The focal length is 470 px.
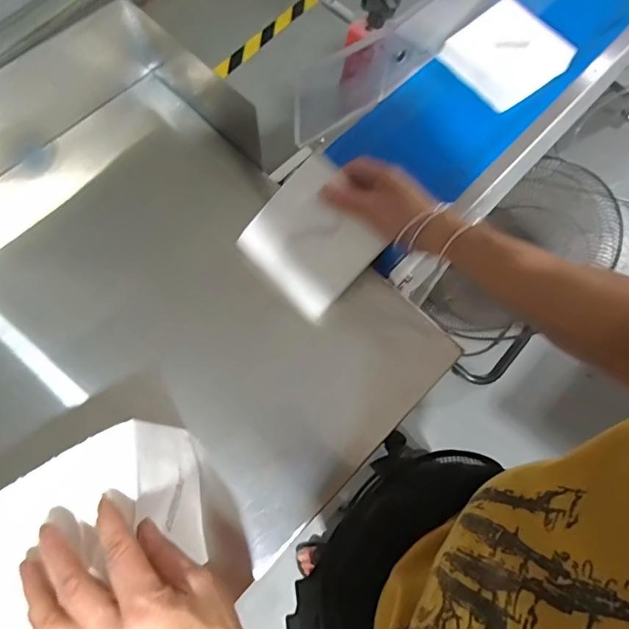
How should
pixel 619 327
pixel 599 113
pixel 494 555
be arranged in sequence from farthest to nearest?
pixel 599 113 → pixel 619 327 → pixel 494 555

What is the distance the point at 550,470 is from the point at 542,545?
0.04m

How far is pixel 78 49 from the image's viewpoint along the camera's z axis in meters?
0.57

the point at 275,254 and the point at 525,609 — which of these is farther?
the point at 275,254

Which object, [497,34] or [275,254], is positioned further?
[497,34]

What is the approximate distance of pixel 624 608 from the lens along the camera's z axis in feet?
0.58

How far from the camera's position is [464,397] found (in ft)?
4.29

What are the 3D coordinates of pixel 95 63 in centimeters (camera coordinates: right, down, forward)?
(-27.2, -31.2, 58.8)

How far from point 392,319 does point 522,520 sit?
0.29 metres

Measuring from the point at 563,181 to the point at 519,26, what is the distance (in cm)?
50.6

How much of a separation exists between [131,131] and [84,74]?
8.0 cm

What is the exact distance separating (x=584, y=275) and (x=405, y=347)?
181 millimetres

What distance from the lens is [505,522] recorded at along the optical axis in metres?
0.24

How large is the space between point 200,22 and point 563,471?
7.790 ft

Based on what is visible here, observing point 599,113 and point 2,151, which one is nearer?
point 2,151

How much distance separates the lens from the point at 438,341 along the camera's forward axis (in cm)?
49.4

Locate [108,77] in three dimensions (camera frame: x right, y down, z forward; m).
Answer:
(-0.262, -0.302, 0.602)

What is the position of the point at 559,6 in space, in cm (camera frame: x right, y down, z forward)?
(40.5, -50.8, 78.1)

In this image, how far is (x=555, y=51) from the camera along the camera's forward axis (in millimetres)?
597

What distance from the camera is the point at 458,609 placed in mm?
230

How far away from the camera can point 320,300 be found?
0.50m

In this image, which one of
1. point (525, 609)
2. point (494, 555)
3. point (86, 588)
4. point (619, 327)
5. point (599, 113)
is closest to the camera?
point (525, 609)

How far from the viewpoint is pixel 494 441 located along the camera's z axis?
126.3 cm
